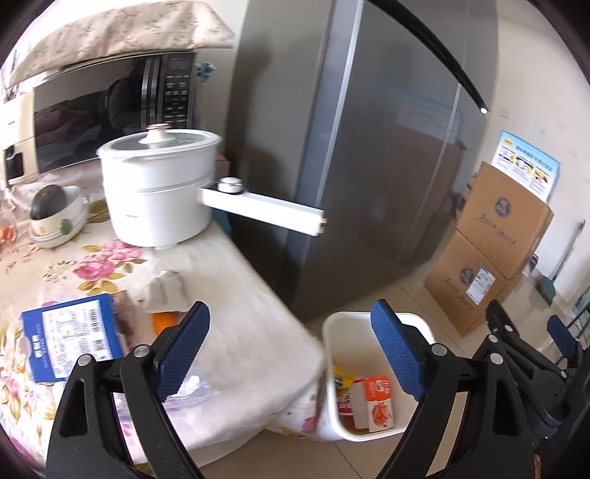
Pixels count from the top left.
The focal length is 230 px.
I'd like the distance from the camera to the red-and-white snack box at <378, 403>. Give it in mm.
Answer: 356 mm
From this vantage point, how far off is the white electric pot at <159, 184> in mm?
Answer: 293 mm
Now find how far the long handle at <262, 212> is from the red-and-white snack box at <378, 403>. Give it in mm.
Answer: 439 mm
Between the white trash bin at <331, 328> and the white electric pot at <159, 184>, how far is it in mm?
Answer: 368 mm
